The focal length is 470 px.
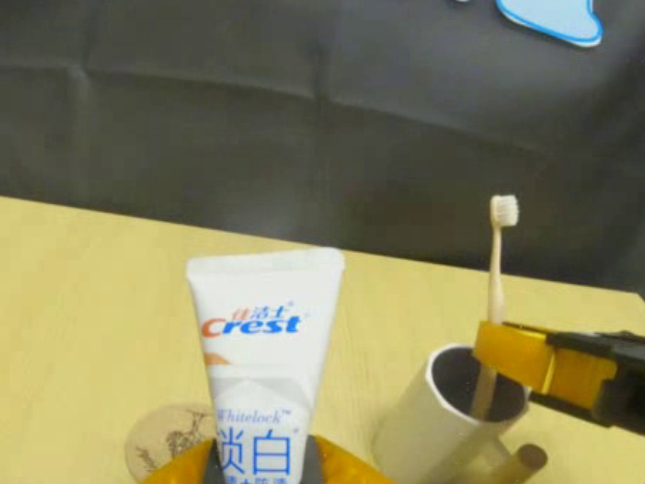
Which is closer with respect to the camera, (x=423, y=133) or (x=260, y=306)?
(x=260, y=306)

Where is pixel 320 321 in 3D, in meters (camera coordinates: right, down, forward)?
(0.000, 0.022, 0.108)

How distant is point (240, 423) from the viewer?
0.351ft

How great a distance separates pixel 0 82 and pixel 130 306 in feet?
1.550

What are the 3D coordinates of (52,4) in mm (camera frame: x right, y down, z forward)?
(-371, -396, 489)

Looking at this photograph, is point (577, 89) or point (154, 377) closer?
point (154, 377)

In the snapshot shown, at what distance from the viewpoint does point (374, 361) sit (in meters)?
0.439

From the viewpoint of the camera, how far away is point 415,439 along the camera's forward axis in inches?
11.41

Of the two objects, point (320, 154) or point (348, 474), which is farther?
point (320, 154)

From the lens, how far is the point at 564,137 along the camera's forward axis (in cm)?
64.5

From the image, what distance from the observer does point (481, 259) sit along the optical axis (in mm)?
765

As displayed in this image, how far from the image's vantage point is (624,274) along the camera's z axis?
32.27 inches

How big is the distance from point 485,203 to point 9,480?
0.730 meters

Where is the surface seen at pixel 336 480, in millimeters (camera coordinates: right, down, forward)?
(6, 76, 113)

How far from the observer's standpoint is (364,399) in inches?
15.31

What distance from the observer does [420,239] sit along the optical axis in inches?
29.09

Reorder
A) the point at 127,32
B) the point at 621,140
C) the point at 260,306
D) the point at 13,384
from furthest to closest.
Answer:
the point at 621,140 → the point at 127,32 → the point at 13,384 → the point at 260,306

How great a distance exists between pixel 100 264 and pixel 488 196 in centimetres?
57.8

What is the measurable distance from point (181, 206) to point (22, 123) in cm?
30.3

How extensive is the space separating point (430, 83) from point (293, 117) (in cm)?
20.8

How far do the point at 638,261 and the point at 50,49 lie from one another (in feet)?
3.805

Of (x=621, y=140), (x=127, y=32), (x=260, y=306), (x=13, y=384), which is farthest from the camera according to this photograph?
(x=621, y=140)

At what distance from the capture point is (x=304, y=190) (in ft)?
2.237
